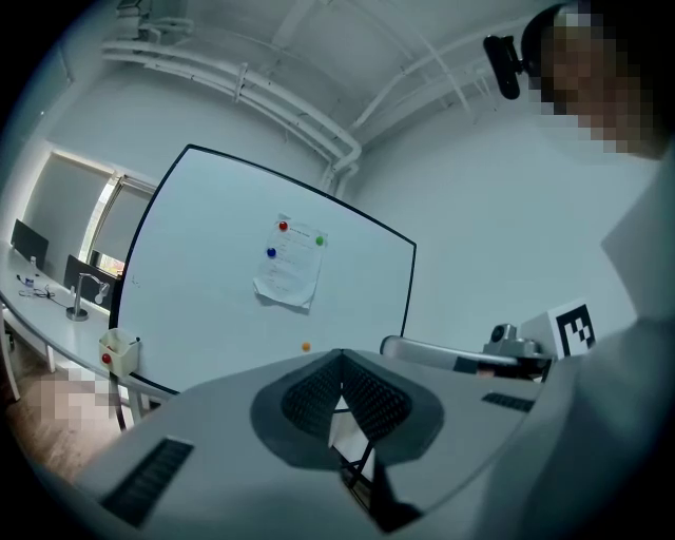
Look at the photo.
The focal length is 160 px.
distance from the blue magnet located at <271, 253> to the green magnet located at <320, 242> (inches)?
I'd say 7.3 inches.
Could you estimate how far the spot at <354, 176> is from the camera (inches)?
Depth: 77.9 inches.
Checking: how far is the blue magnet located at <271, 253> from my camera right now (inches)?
The depth is 20.2 inches.
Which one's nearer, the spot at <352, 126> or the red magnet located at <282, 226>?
The red magnet located at <282, 226>, I think.
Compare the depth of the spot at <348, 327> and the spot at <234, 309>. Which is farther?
I think the spot at <348, 327>.
